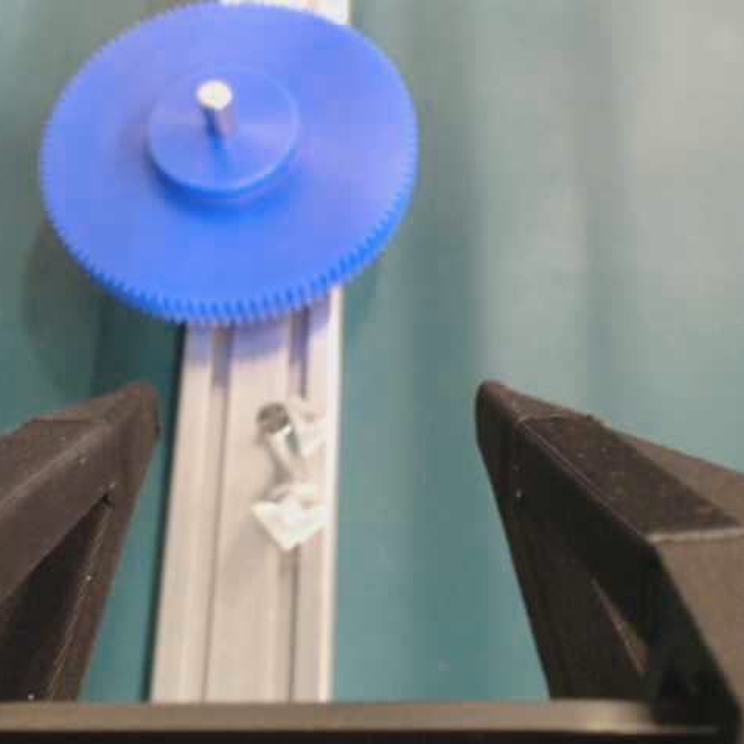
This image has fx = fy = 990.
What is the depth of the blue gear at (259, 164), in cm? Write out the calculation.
Physical size ≈ 15.4 cm
Opposite edges: (41, 164), (415, 164)
Size in pixels = 415 - 41 = 374 px
Depth = focal length * physical size / size in pixels = 990 * 15.4 / 374 = 40.8 cm
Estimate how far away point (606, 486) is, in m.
0.11
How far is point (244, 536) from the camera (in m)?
0.36
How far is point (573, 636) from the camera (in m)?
0.13
